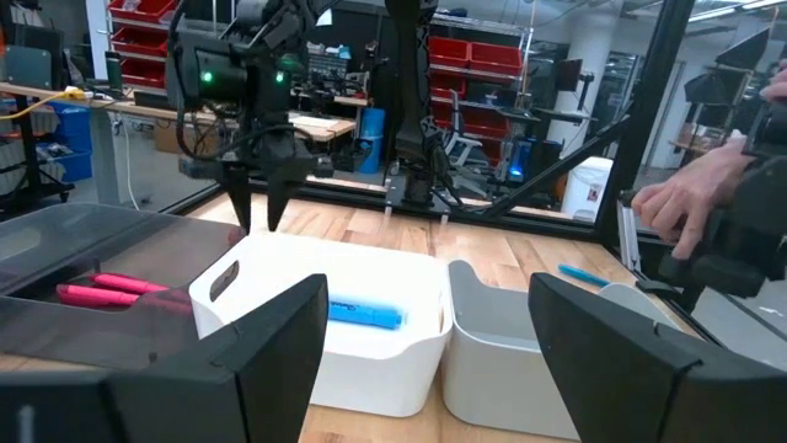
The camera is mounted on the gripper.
As the camera sees it, are both 'the gripper isn't left of the red marker at x=113, y=281' and 'the red marker at x=113, y=281 isn't right of the gripper' true?
Yes

Relative to the red marker at x=113, y=281, which way, left or right in the camera view, is the gripper's sideways misalignment?
Right

If the right side of the image is trimmed away right up to the gripper, is the slim blue plastic marker at x=346, y=311 removed?
No

